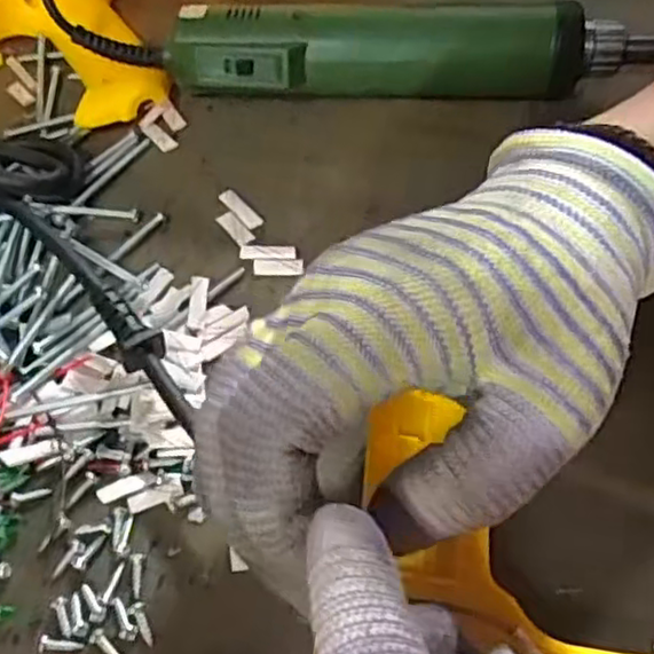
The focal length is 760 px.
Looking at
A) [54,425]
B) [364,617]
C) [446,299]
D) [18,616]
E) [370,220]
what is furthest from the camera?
[370,220]

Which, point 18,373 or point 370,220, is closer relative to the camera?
point 18,373

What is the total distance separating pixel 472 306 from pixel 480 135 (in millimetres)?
197

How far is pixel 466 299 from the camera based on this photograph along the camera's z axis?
17.5 cm

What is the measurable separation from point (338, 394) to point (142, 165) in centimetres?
22.2

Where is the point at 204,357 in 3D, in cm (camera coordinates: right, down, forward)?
(-4.8, 1.2, 29.2)

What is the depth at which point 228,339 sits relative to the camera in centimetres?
29.7

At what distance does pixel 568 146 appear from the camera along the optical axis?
222 millimetres

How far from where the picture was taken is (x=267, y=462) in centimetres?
16.4

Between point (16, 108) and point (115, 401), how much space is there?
7.16 inches

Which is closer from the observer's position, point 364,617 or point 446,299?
point 364,617

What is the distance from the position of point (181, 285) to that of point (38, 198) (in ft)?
0.25

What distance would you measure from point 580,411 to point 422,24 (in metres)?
0.22

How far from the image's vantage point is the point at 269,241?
32.7 centimetres

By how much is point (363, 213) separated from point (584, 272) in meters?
0.15

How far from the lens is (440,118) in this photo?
353mm

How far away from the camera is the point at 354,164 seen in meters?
0.34

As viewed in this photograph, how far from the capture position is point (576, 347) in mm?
186

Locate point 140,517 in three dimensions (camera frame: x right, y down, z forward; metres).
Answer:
(-0.066, 0.067, 0.265)

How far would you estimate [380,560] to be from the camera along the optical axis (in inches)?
6.09

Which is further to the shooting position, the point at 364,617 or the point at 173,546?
the point at 173,546

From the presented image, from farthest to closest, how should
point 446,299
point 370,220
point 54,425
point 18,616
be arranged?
point 370,220
point 54,425
point 18,616
point 446,299

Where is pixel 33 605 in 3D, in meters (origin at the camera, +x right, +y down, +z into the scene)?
(-0.098, 0.093, 0.250)
